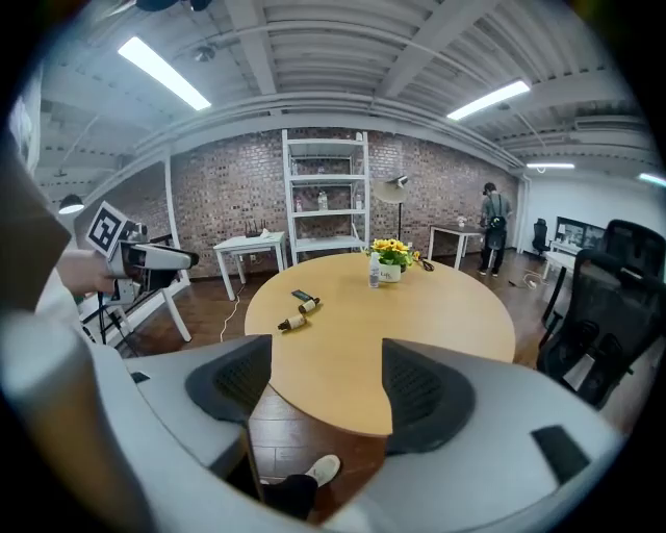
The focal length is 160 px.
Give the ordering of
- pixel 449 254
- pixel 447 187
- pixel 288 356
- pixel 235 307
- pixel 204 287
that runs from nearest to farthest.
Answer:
pixel 288 356, pixel 235 307, pixel 204 287, pixel 447 187, pixel 449 254

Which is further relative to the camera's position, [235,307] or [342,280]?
[235,307]

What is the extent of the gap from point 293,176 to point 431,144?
8.904ft

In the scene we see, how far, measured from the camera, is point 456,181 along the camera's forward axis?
251.6 centimetres

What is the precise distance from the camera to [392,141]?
2198mm

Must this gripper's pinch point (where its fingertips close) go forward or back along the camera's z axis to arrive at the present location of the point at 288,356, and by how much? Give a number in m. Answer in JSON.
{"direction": "forward", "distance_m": 0.222}

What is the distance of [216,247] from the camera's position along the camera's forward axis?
66.43 inches

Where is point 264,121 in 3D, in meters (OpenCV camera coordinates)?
(-1.005, -2.182, 1.854)

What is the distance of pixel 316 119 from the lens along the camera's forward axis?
6.388ft

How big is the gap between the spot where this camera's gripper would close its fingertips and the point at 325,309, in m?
0.407

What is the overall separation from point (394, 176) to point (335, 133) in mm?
1208

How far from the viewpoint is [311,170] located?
86.90 inches

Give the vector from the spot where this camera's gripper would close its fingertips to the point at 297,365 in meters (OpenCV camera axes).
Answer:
(-0.064, 0.177, 0.198)

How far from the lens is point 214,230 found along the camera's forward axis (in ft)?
7.548

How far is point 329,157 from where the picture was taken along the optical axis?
2.136m

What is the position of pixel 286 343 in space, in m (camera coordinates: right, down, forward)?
(-0.110, 0.210, 0.369)

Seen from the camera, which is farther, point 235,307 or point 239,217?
point 239,217

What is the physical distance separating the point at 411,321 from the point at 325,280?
1.322 ft

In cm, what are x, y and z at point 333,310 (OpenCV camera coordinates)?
(1.3, 16.0, 49.5)

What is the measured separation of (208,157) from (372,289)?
3111mm

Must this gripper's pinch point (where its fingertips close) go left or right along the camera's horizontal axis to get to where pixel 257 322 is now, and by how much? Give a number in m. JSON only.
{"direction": "left", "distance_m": 0.217}

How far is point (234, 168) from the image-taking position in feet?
6.741

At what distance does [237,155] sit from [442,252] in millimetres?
4293

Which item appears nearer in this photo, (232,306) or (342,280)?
(342,280)

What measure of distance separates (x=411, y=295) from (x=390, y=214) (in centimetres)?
238.5

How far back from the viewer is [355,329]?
40.7cm

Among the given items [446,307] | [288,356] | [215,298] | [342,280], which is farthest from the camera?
[215,298]
